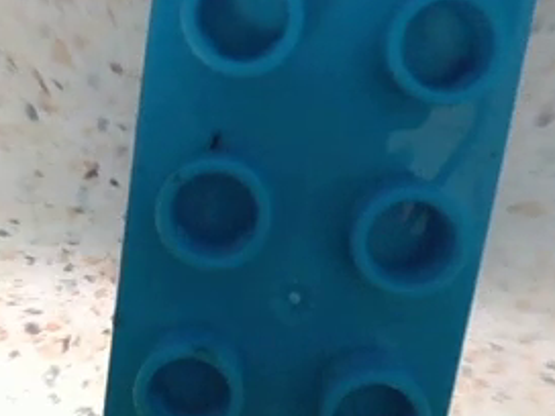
- Report the point-to-point distance between pixel column 423, row 410 and the blue eight-stud rectangular plastic brick at pixel column 315, row 272. (in metres)
- 0.016 m
- For this image, determine the depth of the blue eight-stud rectangular plastic brick at pixel column 315, row 272.
A: 0.072 m
B: 0.243 m
C: 0.162 m
D: 0.108 m
- A: 0.072 m
- Camera-to-pixel column 535, row 94 range?
A: 0.283 m
B: 0.544 m
C: 0.147 m
D: 0.076 m
- C: 0.147 m
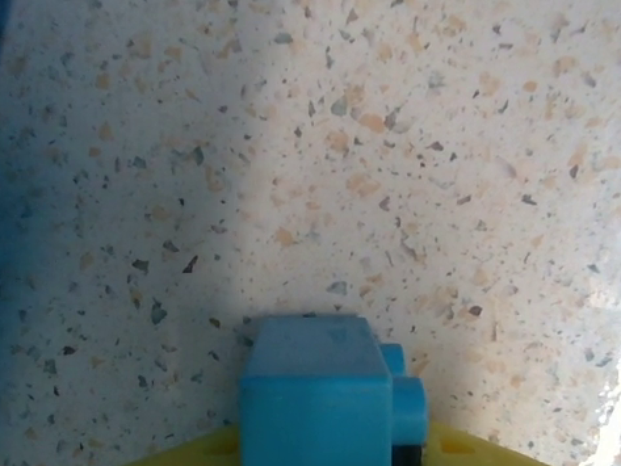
- Report the point-to-point distance between the blue brick at pixel column 317, row 452 and pixel column 419, row 117.
A: 0.059 m
B: 0.085 m
C: 0.124 m
- A: 0.059 m
- For this image, determine the depth of the blue brick at pixel column 317, row 452.
A: 0.032 m
B: 0.016 m
C: 0.064 m
- C: 0.064 m
- Camera-to-pixel column 478, row 373 range?
A: 0.093 m
B: 0.047 m
- A: 0.093 m
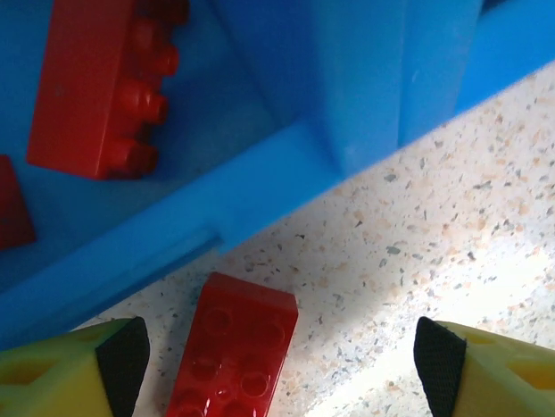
- Report the point-to-point distance between the tray at pixel column 259, row 202 and the counter at pixel column 437, row 246.
A: 0.042 m
B: 0.083 m
C: 0.021 m
D: 0.164 m
- B: 0.083 m
- For this image, determine the depth of the counter at pixel column 437, row 246.
A: 0.127 m
B: 0.236 m
C: 0.810 m
D: 0.437 m
- A: 0.127 m
- Camera-to-tray at pixel column 259, row 202 range?
A: 0.019 m
B: 0.075 m
C: 0.038 m
D: 0.010 m
- B: 0.075 m
